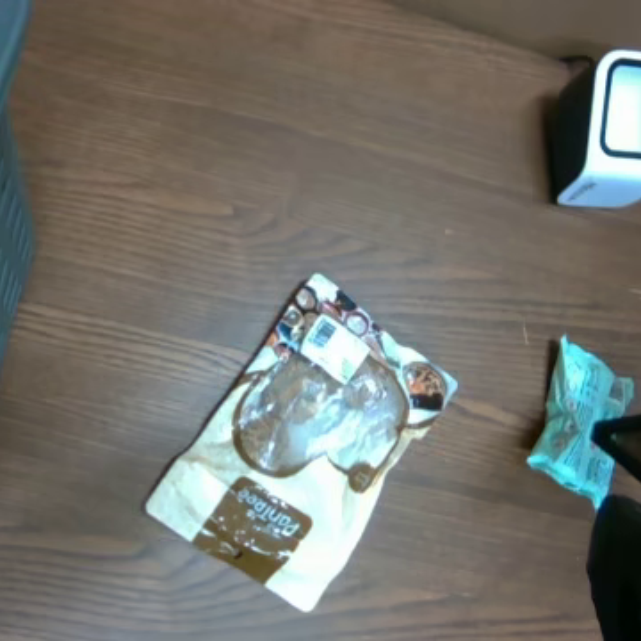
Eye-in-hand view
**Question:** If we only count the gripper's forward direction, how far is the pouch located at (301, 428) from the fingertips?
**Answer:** 30.1 cm

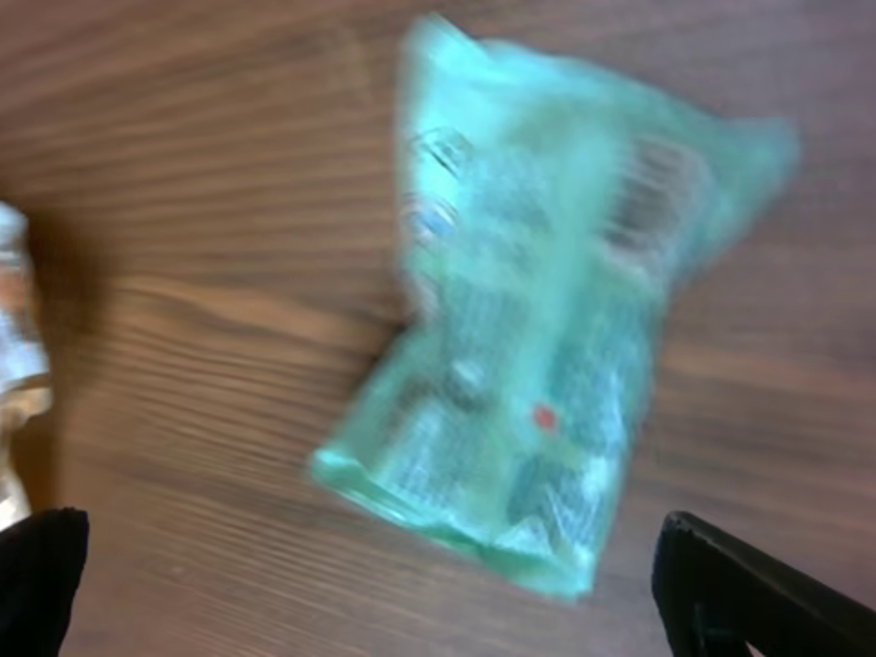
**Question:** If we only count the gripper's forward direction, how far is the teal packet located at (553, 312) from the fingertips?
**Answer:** 7.1 cm

